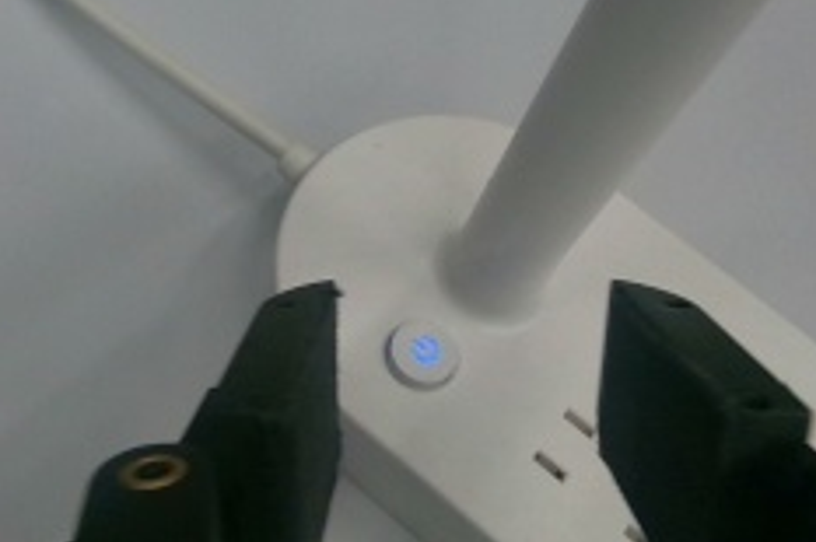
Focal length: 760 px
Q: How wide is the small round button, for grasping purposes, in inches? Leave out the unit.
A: 0.6
